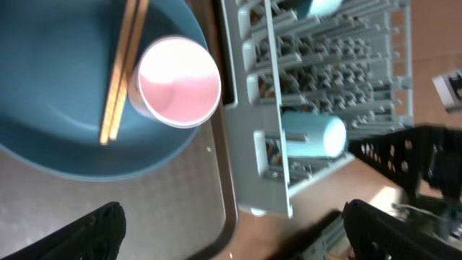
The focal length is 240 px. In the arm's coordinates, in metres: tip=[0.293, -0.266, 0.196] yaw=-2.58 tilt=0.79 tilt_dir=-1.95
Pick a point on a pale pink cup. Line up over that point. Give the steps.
Pale pink cup: at (175, 84)
Where the gripper would land: (121, 161)
Offset right in the picture ≈ 0.051 m
Offset up in the picture ≈ 0.080 m
Picture right, in the arm's axes = (cos(yaw), sin(yaw)) = (cos(-2.58), sin(-2.58)) = (-0.846, -0.533)
Picture up, in the arm's axes = (-sin(yaw), cos(yaw)) = (0.533, -0.846)
Move = offset right · picture right + offset up · picture up = 0.051 · (-0.846, -0.533) + 0.080 · (0.533, -0.846) = (-0.001, -0.095) m
New position = tip + move = (0.293, -0.266) + (-0.001, -0.095) = (0.292, -0.361) m
Length of the move = √((-0.001)² + (-0.095)²) = 0.095 m
Lined up to begin with (within 0.02 m)? 0.095 ≥ 0.02, so no
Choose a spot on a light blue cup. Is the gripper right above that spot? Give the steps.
Light blue cup: at (323, 127)
Where the gripper would land: (121, 161)
Offset right in the picture ≈ 0.240 m
Offset up in the picture ≈ 0.034 m
Picture right, in the arm's axes = (cos(yaw), sin(yaw)) = (cos(-2.58), sin(-2.58)) = (-0.846, -0.533)
Picture up, in the arm's axes = (-sin(yaw), cos(yaw)) = (0.533, -0.846)
Move = offset right · picture right + offset up · picture up = 0.240 · (-0.846, -0.533) + 0.034 · (0.533, -0.846) = (-0.185, -0.157) m
New position = tip + move = (0.293, -0.266) + (-0.185, -0.157) = (0.108, -0.423) m
Length of the move = √((-0.185)² + (-0.157)²) = 0.243 m
Lined up (within 0.02 m)? 0.243 ≥ 0.02, so no
